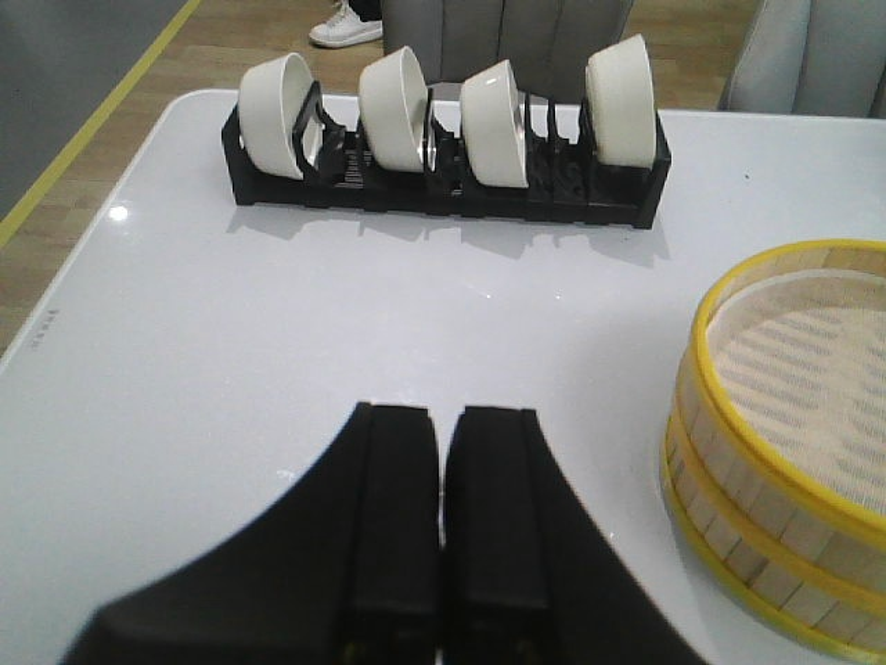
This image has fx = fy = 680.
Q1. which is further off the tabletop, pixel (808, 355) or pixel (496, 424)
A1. pixel (496, 424)

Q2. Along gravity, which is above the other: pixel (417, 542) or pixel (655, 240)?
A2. pixel (417, 542)

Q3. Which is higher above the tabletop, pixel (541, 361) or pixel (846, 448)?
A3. pixel (846, 448)

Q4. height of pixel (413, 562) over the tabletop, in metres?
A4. 0.330

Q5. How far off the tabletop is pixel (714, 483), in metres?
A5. 0.072

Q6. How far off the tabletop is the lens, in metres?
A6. 0.407

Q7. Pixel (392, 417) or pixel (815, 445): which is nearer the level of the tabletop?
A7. pixel (815, 445)

